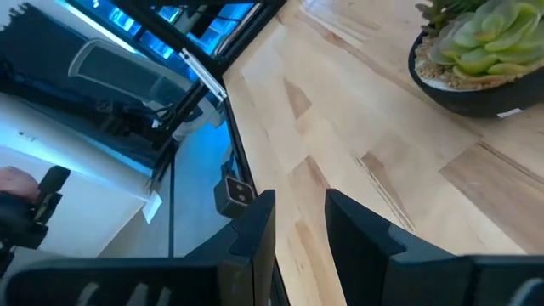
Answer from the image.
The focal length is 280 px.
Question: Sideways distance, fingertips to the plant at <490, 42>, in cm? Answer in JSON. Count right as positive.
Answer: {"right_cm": 12.2}

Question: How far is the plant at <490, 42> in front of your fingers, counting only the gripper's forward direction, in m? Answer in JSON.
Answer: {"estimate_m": 0.087}

